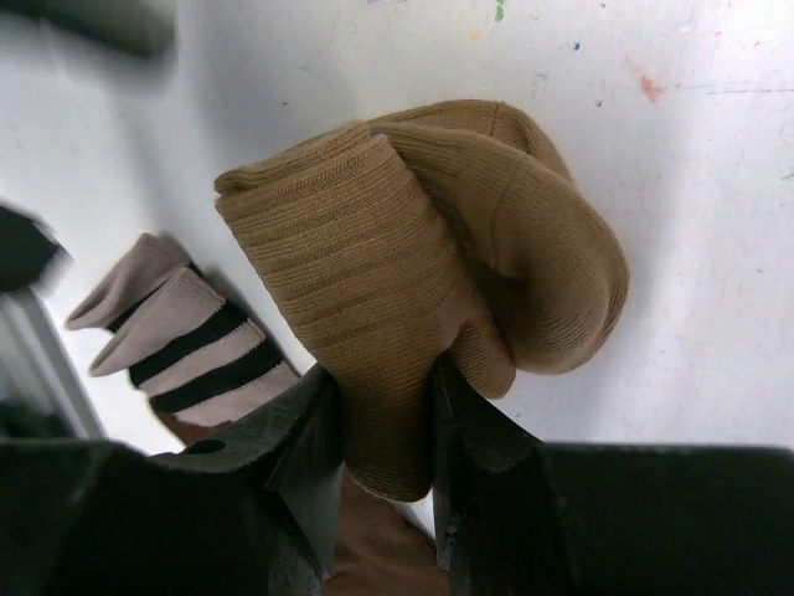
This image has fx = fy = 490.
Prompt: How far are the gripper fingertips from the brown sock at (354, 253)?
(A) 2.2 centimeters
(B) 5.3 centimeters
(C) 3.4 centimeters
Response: B

